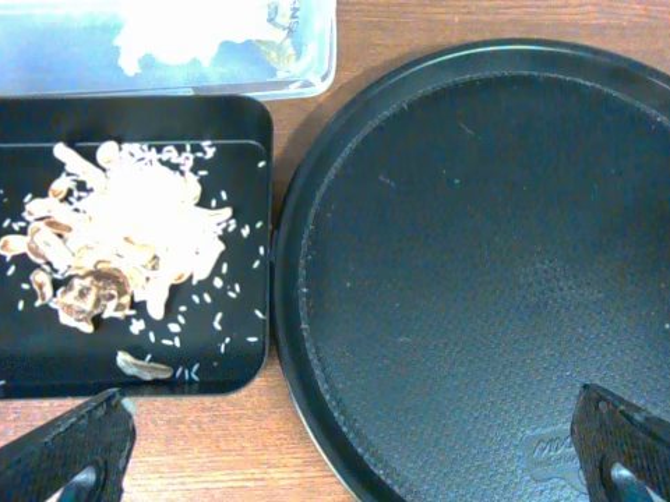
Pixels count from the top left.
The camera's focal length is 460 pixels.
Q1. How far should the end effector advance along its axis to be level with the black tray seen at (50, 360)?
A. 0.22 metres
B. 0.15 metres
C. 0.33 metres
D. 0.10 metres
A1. B

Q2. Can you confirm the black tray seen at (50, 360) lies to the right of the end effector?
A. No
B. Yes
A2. A

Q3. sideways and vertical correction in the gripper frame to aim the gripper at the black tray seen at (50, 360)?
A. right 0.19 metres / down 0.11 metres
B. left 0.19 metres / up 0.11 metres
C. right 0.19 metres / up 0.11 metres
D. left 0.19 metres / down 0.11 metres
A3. D

